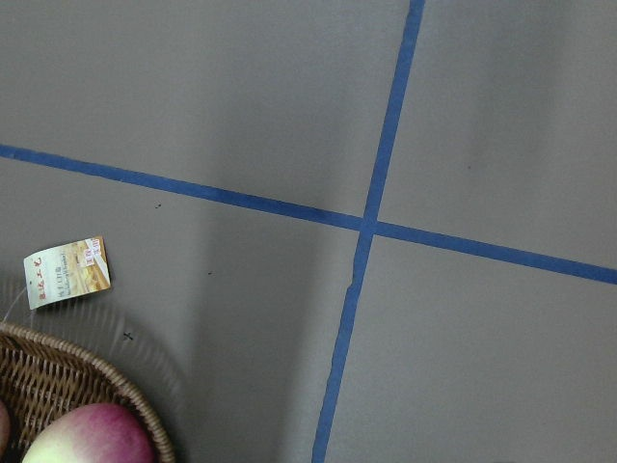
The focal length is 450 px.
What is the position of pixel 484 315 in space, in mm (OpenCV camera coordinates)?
(122, 60, 313)

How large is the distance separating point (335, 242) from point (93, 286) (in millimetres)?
188

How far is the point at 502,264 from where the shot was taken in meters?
0.309

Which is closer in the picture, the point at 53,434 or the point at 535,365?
the point at 53,434

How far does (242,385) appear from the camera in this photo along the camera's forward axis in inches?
13.35

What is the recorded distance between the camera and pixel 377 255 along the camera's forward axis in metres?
0.320

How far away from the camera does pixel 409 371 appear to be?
0.322 m

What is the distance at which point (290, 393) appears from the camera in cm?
33.5

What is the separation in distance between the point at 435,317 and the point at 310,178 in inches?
5.24

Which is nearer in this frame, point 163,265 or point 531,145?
point 531,145

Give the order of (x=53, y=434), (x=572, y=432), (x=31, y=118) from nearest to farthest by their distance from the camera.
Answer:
(x=53, y=434) < (x=572, y=432) < (x=31, y=118)

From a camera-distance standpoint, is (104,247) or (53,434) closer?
(53,434)

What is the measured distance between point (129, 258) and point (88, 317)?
0.060 metres

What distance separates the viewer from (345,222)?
0.322m

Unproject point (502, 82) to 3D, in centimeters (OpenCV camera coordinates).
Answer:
(13.1, -10.0, 30.1)

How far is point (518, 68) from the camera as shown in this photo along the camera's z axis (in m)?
0.300

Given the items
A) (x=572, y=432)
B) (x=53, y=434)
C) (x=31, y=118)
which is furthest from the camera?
(x=31, y=118)

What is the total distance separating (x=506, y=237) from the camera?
12.11 inches

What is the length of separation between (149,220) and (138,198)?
0.063 ft

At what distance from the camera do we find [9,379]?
1.165 ft

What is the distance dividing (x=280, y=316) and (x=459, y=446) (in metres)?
0.159

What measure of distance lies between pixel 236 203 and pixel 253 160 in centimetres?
3.4

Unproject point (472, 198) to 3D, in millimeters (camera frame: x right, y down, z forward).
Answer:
(113, -22, 309)
